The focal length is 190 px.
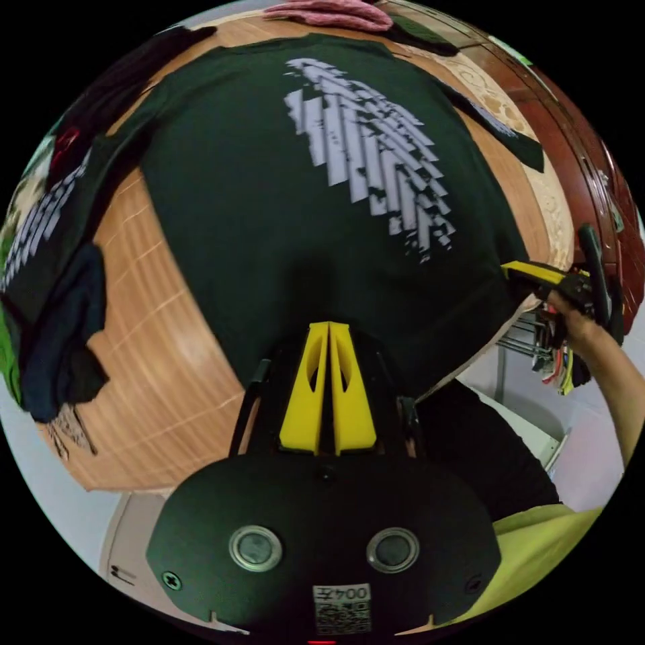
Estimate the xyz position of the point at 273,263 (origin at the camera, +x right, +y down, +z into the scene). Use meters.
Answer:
(-0.064, -0.080, 0.215)

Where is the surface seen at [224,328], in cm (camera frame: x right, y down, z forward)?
(-12.8, -0.2, 21.8)

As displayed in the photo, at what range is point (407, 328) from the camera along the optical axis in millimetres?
264

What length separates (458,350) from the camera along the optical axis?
0.289 meters

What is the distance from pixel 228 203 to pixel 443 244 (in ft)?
1.042

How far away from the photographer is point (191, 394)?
0.742 feet

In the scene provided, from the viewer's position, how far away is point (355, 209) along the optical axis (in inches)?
8.61

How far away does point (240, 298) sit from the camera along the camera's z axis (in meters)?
0.215

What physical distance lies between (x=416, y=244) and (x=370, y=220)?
7.9 centimetres

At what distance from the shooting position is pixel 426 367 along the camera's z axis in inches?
11.17

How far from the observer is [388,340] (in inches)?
10.30

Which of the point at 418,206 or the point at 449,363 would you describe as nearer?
the point at 418,206

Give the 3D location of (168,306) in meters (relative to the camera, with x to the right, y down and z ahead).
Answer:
(-0.210, -0.032, 0.199)

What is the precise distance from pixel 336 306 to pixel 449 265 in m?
0.203

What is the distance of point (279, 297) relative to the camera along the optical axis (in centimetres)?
22.4

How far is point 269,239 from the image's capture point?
208mm

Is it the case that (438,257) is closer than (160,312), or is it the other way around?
(160,312)

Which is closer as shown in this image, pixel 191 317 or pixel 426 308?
pixel 191 317

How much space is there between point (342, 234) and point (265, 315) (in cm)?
14.2

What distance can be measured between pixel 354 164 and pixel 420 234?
0.465 feet

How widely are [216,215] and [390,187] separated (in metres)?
0.243
